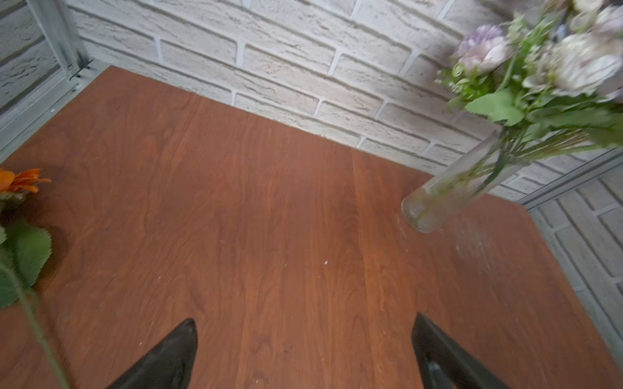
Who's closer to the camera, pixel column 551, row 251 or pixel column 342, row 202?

pixel column 342, row 202

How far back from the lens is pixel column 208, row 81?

45.9 centimetres

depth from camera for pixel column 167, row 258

28.4 centimetres

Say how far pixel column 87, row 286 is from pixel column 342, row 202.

37.9 centimetres

